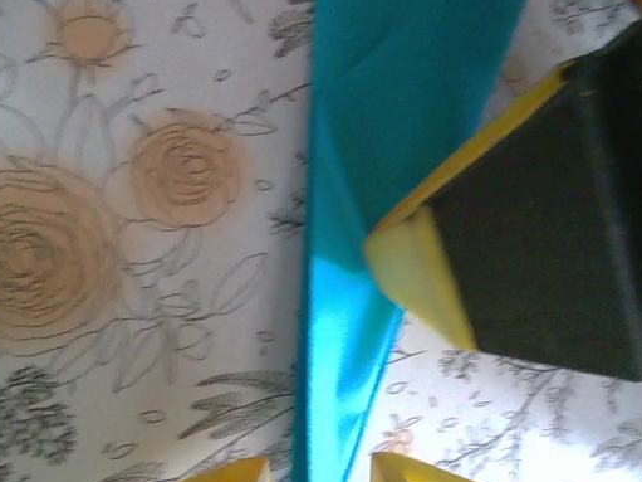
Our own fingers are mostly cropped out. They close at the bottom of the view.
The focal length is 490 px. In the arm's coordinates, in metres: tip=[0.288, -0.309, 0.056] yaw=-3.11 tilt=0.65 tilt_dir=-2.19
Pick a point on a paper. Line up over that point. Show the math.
Paper: pixel (396, 110)
Going straight down, the gripper lands at: (257, 436)
Gap right in the picture ≈ 0.042 m
Gap up in the picture ≈ 0.094 m
Picture right, in the arm's axes = (cos(yaw), sin(yaw)) = (cos(-3.11), sin(-3.11)) = (-1.000, -0.032)
Picture up, in the arm's axes = (-sin(yaw), cos(yaw)) = (0.032, -1.000)
Move = gap right · picture right + gap up · picture up = 0.042 · (-1.000, -0.032) + 0.094 · (0.032, -1.000) = (-0.039, -0.095) m
Goal = tip + move = (0.288, -0.309) + (-0.039, -0.095) = (0.249, -0.404) m
Length of the move = √((-0.039)² + (-0.095)²) = 0.103 m
Lined up to begin with (within 0.02 m)? 0.103 ≥ 0.02, so no
